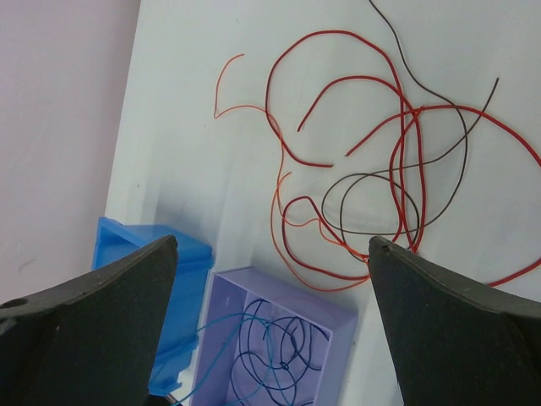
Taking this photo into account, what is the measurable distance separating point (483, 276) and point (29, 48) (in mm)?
744

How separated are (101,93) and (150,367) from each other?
0.692 meters

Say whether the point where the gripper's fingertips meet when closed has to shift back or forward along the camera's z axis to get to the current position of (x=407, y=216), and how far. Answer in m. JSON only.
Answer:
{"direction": "forward", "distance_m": 0.198}

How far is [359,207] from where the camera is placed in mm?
378

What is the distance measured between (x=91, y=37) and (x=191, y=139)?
312 millimetres

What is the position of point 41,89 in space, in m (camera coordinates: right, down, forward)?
(-0.419, -0.209, 0.588)

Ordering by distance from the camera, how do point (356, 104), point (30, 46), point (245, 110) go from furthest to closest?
point (30, 46) > point (245, 110) > point (356, 104)

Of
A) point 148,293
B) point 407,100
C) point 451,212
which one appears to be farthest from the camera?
point 407,100

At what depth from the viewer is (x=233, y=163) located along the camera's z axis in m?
0.492

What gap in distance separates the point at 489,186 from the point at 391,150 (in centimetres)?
9.9

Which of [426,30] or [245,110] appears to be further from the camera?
[245,110]

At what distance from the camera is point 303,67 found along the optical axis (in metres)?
0.425

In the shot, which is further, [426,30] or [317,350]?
[317,350]

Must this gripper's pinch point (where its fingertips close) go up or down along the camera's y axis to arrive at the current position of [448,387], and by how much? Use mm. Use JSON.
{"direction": "down", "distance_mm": 29}

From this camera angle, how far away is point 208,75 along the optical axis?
20.79 inches

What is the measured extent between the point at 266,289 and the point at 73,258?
0.536 m

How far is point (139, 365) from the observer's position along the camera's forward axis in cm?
10.8

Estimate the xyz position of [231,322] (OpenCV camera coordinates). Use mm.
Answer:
(-60, 163, 457)

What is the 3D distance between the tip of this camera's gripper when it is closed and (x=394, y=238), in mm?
239

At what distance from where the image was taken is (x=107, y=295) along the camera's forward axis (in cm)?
8.8

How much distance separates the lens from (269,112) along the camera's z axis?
17.99 inches

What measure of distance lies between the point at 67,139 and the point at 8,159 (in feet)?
0.335

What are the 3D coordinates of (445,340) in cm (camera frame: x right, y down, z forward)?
(4.3, 3.4, 8.2)

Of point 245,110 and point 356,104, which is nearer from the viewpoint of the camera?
point 356,104

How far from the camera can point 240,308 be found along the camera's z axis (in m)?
0.466

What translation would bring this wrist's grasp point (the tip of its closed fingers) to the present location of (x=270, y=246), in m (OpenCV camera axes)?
(-0.003, 0.039, 0.301)

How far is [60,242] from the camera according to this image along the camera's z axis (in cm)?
68.3
